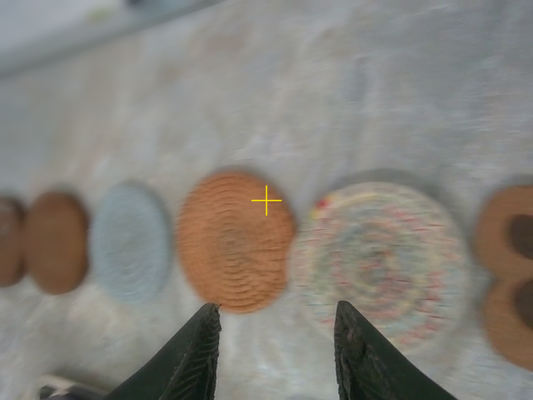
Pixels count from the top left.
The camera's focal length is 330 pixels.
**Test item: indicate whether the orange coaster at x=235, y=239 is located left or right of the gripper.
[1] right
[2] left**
[2]

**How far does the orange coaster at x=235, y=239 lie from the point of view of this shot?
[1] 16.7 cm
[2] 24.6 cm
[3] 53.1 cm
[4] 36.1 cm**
[2]

